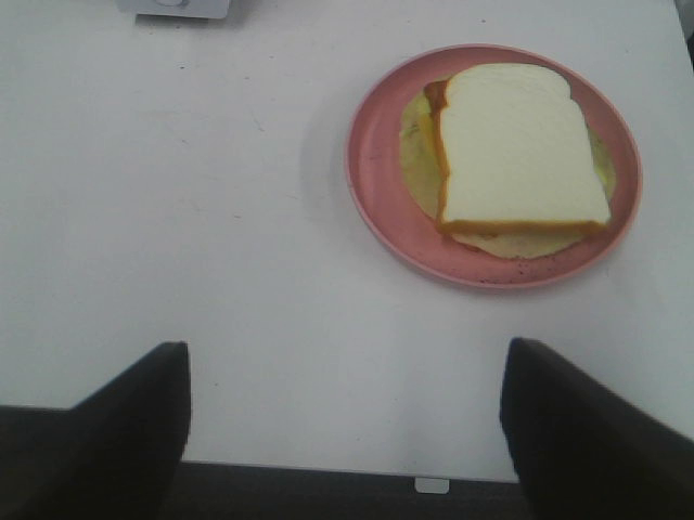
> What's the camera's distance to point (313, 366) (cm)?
35.2
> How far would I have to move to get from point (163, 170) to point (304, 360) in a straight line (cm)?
18.4
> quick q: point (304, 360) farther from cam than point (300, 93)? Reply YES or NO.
NO
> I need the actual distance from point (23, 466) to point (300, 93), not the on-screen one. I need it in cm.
40.7
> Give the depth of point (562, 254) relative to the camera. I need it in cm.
37.9
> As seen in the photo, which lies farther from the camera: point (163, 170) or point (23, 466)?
point (163, 170)
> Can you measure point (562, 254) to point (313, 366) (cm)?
18.8
